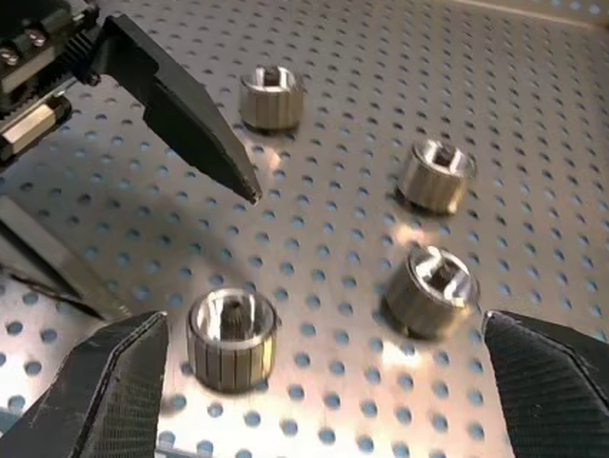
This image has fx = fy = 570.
(1) Judging from the image, how far is the point at (378, 45) from the point at (202, 371)?
[A] 134 mm [B] 271 mm
Solution: B
(2) i need the depth for the point at (378, 45)
[A] 205 mm [B] 397 mm
Solution: B
(3) Distance from the point at (388, 430) to the point at (375, 415)? Roughly is fine.
Solution: 7 mm
(4) Compute the depth of the point at (296, 53) in camera coordinates.
[A] 173 mm [B] 375 mm [C] 810 mm [D] 80 mm
Solution: B
